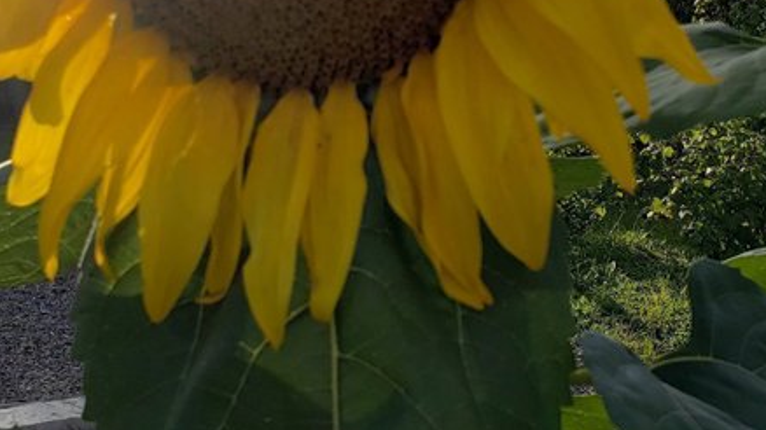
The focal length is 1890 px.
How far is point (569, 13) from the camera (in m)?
0.578
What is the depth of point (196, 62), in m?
0.630
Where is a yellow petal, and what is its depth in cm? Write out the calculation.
Location: (494, 140)
Edges: (452, 14), (539, 266)
Size in the image = √((539 - 452)² + (266 - 14)²) = 267 px
Real size ≈ 8.2 cm
Depth = focal length × real size / size in the image = 1890 × 8.2 / 267 = 58.0 cm
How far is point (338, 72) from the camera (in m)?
0.618
